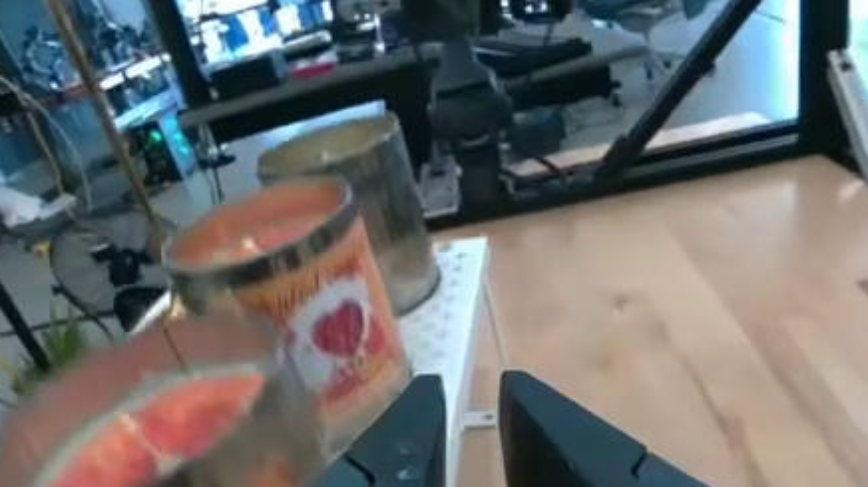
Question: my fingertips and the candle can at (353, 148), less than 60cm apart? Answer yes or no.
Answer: yes

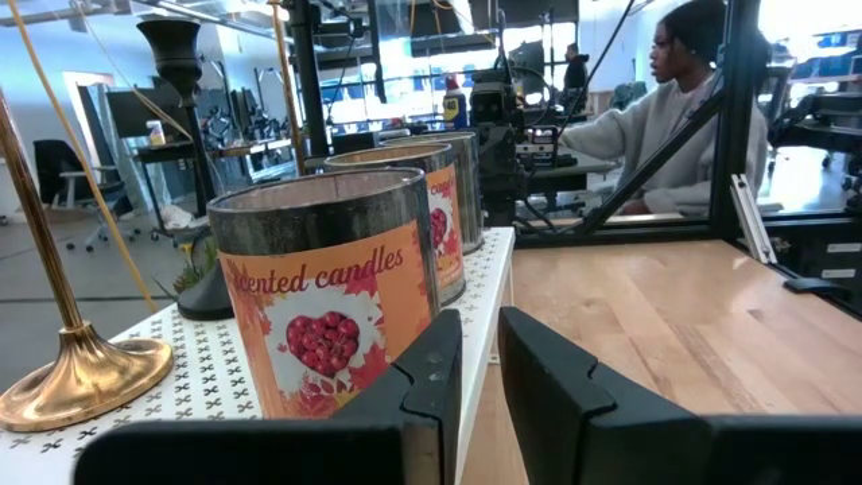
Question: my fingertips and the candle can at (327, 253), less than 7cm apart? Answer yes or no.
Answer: yes

